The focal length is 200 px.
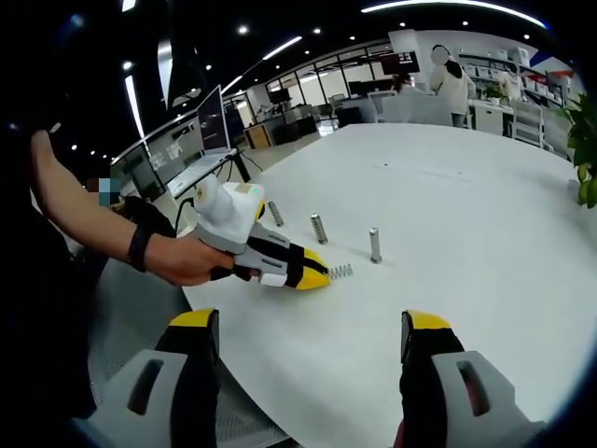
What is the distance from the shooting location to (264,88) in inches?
201.27

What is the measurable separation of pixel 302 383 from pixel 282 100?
17.899 feet

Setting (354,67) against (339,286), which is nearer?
(339,286)

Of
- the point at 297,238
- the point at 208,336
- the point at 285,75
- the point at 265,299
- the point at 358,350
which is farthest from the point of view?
the point at 285,75

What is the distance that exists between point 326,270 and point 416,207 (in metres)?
0.22

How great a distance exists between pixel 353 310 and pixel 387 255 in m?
0.10

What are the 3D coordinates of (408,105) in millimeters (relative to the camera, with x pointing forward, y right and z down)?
(917, 611, -743)

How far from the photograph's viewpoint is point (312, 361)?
0.626ft

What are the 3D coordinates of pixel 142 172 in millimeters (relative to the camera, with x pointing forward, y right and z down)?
(4119, -4844, -1651)

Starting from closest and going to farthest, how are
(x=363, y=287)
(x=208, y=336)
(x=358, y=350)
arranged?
(x=208, y=336) → (x=358, y=350) → (x=363, y=287)

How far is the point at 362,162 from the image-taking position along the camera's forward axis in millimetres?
579

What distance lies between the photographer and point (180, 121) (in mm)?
4368

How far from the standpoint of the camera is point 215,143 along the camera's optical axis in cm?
65.4

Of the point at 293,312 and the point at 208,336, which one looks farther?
the point at 293,312

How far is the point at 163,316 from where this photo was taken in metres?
0.27

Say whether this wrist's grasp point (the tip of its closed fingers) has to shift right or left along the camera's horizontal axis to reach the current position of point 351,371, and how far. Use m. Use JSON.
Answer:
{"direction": "right", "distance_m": 0.043}

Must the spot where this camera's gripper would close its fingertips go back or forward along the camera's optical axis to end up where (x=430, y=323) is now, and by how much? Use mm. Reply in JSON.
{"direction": "back", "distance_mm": 46}

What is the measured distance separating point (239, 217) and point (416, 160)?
0.54 m

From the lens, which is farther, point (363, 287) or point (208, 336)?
point (363, 287)

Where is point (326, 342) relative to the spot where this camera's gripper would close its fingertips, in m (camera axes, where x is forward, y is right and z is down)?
(0.081, 0.018, 0.073)

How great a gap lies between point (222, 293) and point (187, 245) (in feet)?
0.48

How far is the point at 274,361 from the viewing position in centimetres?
20.0

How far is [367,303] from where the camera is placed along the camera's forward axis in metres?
0.23

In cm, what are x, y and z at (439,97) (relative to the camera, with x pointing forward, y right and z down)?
(78.5, 79.1, -78.2)

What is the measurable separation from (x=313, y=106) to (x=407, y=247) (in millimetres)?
5823

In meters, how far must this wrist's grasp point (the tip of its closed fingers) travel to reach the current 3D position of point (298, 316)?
0.13

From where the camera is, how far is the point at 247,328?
0.818 feet
